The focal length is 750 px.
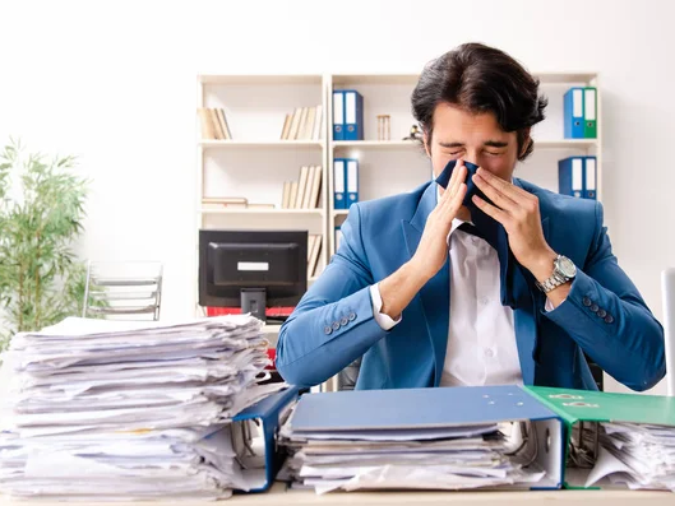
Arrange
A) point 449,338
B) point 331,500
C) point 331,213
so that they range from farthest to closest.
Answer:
point 331,213 > point 449,338 > point 331,500

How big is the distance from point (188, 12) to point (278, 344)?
12.6 ft

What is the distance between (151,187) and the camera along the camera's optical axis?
4730 mm

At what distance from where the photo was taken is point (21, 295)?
4381mm

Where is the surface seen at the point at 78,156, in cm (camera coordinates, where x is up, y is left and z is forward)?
(60, 161, 470)

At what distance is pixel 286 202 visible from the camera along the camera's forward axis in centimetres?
457

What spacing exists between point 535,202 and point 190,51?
152 inches

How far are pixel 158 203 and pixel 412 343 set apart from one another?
140 inches

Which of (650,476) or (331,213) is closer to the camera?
(650,476)

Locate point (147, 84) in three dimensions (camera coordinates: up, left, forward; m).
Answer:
(1.06, 1.20, 4.76)

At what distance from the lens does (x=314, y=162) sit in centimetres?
472

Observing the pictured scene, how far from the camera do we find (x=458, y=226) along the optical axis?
1504mm

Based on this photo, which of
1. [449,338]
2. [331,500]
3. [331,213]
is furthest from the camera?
[331,213]

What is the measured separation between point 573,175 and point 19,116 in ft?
11.2

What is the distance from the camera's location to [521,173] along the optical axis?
4739 mm

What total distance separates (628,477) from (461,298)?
714 mm

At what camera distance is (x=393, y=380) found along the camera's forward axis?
1462 mm

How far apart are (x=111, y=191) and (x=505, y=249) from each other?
3.75 metres

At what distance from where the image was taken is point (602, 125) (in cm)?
475

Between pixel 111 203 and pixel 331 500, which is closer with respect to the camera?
pixel 331 500

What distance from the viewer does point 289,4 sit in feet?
15.6

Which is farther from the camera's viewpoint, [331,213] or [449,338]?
[331,213]

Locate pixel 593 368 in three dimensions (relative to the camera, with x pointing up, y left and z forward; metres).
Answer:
(-0.41, -0.90, 2.63)
